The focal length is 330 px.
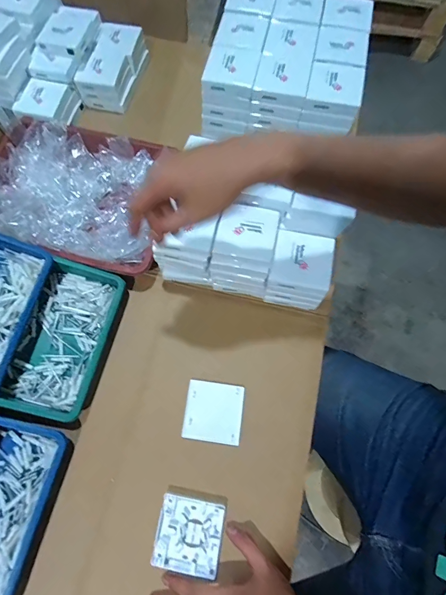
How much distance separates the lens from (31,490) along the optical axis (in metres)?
0.46

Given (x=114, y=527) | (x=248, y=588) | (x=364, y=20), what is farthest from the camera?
(x=364, y=20)

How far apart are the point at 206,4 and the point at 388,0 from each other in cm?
82.8

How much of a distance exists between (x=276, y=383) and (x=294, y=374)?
35 mm

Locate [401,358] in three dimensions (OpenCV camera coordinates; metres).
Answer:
(0.712, 0.247, 1.362)

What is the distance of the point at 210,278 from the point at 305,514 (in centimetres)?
98.5

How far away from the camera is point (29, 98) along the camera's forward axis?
635 millimetres

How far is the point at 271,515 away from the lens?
522mm

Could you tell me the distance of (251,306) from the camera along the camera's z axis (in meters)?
0.58

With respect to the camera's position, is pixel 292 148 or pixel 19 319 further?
pixel 19 319

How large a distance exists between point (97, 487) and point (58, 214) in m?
0.46

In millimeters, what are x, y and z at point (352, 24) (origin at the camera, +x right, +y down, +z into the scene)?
(220, -466, 593)

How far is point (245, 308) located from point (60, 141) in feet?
1.53

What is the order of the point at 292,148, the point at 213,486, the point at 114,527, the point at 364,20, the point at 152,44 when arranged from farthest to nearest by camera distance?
the point at 152,44, the point at 364,20, the point at 213,486, the point at 114,527, the point at 292,148

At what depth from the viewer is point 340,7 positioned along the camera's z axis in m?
0.60

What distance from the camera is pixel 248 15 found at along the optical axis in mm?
595

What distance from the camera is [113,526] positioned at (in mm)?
488

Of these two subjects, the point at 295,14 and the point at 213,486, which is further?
the point at 295,14

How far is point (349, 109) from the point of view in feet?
1.76

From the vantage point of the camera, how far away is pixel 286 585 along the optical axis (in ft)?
1.37

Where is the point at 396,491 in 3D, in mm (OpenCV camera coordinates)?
(229, 256, 445)

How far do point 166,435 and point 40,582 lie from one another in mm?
249

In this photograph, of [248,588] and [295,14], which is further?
[295,14]
